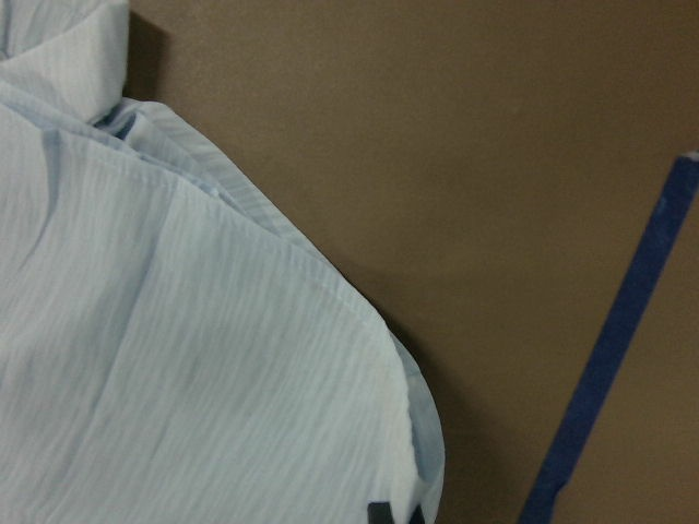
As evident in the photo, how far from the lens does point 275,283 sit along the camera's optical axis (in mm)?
193

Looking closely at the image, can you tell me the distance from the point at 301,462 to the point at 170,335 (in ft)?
0.236

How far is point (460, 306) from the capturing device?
0.183 metres

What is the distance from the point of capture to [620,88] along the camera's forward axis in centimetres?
17.1

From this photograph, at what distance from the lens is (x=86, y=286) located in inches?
8.21

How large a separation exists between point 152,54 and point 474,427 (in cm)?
19.5

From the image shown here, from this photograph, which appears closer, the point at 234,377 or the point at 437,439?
the point at 437,439

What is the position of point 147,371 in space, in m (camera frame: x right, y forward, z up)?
(-0.083, 0.206, -0.045)

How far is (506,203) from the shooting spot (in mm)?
179

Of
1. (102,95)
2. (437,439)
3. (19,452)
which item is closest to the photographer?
(437,439)

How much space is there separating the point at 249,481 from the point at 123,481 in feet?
0.184

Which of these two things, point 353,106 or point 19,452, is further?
point 19,452

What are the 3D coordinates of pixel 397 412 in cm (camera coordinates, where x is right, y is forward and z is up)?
(1.6, 17.8, -5.3)

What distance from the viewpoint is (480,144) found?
18.1cm

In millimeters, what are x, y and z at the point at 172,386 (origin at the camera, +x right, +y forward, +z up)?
(-72, 204, -51)

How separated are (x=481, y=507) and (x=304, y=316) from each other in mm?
94

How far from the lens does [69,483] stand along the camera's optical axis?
21.3 centimetres

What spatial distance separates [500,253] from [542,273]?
0.016 meters

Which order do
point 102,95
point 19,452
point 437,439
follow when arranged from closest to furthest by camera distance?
point 437,439
point 102,95
point 19,452

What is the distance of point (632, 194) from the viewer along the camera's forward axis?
170 mm

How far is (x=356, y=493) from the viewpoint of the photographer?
186 millimetres

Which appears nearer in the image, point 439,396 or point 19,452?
point 439,396

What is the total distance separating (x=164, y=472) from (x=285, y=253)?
0.103 metres
